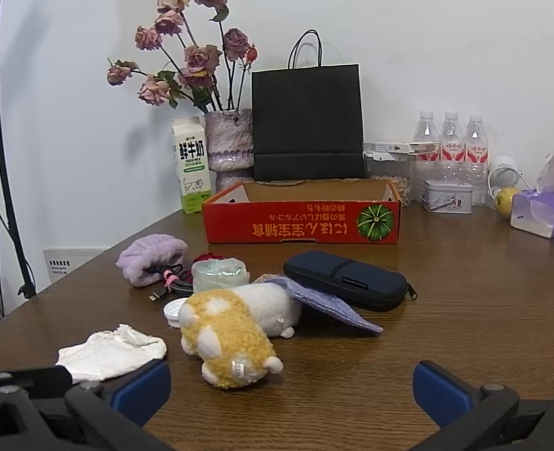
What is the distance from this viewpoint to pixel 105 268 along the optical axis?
0.584 metres

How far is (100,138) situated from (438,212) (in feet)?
3.420

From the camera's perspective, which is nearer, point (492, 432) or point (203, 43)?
point (492, 432)

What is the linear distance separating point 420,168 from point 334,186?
223mm

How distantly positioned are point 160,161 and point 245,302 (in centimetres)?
87.3

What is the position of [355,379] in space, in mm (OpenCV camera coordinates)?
(64, 124, 281)

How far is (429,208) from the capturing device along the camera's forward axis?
0.783 meters

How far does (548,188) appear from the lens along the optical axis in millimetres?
618

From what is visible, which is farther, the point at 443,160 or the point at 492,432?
the point at 443,160

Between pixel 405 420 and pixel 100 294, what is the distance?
436 mm

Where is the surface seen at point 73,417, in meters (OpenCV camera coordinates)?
(-0.049, 0.043, 0.070)

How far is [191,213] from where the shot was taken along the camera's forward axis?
91.2 centimetres

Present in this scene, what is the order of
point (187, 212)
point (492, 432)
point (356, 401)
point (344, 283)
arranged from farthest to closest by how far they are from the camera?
point (187, 212) > point (344, 283) > point (356, 401) > point (492, 432)

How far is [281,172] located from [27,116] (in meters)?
1.093

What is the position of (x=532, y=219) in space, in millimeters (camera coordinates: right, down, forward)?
(495, -27, 605)

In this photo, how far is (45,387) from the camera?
0.498ft

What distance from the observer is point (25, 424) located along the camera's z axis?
0.190ft

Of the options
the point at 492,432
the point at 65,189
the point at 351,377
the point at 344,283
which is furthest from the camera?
the point at 65,189

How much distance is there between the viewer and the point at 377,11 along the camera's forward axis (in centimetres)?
81.3

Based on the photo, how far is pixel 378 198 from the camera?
793 mm

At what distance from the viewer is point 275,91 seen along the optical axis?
83.7cm

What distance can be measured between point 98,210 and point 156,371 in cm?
124.6

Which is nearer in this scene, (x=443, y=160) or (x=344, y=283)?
(x=344, y=283)
